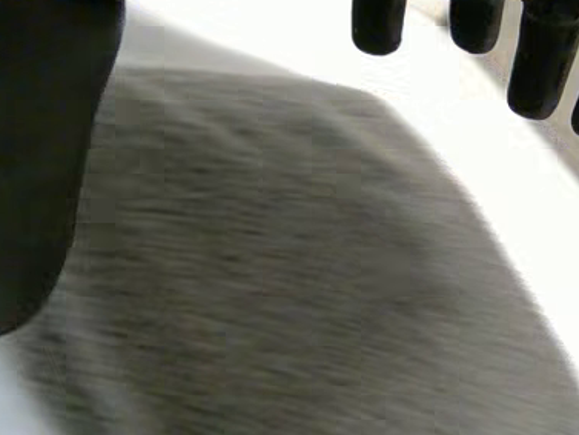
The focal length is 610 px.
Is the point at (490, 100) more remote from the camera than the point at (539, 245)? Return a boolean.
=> true
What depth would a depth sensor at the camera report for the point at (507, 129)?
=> 70.8 centimeters
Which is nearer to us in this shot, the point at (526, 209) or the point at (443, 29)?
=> the point at (526, 209)
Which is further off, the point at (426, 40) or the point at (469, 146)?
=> the point at (426, 40)
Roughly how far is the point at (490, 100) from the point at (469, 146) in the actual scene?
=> 22.1 centimeters
